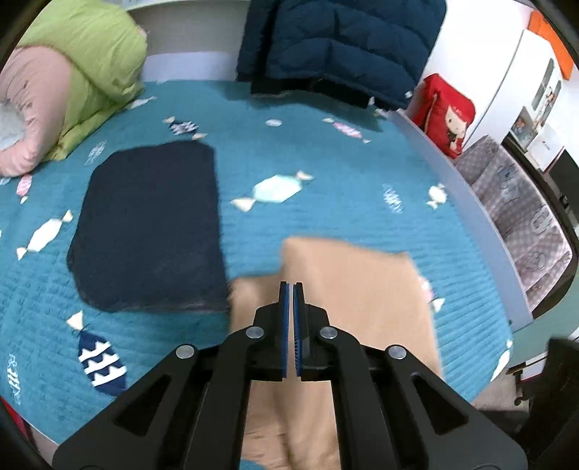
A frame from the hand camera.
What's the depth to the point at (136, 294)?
200 millimeters
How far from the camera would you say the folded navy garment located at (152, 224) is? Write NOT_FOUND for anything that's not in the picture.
253 millimeters
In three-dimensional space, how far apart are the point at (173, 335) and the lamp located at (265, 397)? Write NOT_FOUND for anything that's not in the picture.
NOT_FOUND
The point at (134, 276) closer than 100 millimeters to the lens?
no
